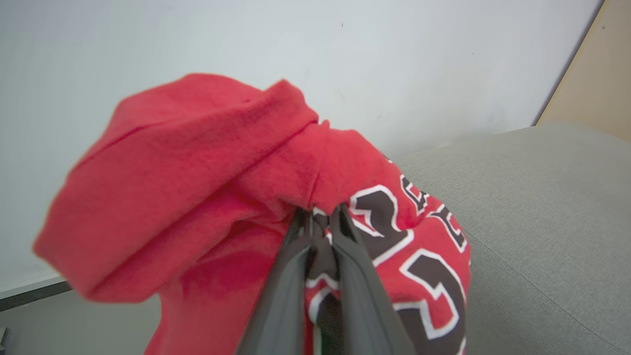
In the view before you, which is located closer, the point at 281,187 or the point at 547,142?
the point at 281,187

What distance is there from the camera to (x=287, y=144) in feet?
0.300

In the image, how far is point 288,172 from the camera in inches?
3.55

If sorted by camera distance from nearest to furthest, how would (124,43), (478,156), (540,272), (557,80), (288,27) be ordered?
(540,272), (124,43), (288,27), (478,156), (557,80)

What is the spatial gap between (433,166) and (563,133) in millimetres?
536

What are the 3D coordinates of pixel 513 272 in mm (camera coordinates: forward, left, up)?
(376, -316, -136)

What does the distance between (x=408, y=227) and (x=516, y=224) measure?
0.435 meters

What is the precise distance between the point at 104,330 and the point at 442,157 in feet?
3.003

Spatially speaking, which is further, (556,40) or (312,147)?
(556,40)

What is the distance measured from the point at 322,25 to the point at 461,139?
2.856 feet

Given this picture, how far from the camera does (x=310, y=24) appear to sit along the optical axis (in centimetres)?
53.9

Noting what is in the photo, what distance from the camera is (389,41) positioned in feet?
2.147

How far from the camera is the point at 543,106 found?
135.3cm

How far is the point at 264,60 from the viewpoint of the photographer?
53.5 cm

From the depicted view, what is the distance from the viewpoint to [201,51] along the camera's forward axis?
1.544 ft

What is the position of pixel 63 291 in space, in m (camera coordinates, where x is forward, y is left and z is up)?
(0.587, 0.663, -0.271)

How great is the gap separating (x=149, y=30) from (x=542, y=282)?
777 millimetres

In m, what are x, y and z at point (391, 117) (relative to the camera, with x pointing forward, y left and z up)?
(0.820, -0.255, 0.241)

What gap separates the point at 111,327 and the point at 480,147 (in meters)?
1.036

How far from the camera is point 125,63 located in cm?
42.3

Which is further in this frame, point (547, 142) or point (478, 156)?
point (547, 142)

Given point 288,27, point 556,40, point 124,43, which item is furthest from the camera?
point 556,40

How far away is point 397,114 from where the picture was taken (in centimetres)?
82.5
